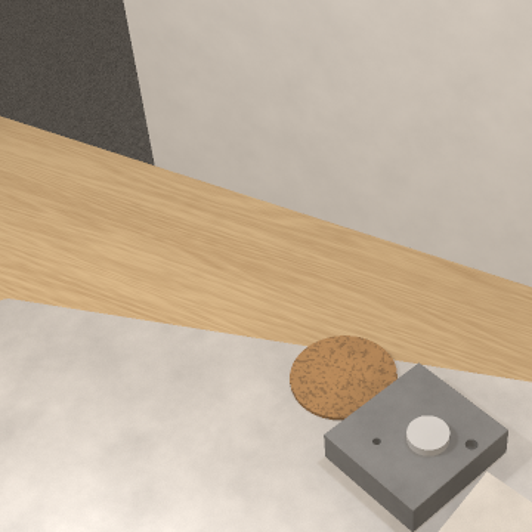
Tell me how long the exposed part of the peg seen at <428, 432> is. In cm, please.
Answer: ~0.8 cm
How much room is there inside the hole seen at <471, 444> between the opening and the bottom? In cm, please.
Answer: ~0.8 cm
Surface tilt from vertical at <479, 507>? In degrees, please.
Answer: ~75 degrees
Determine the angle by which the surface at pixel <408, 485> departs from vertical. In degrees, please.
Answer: ~90 degrees
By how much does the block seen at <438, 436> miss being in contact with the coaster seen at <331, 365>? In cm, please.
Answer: ~0.5 cm
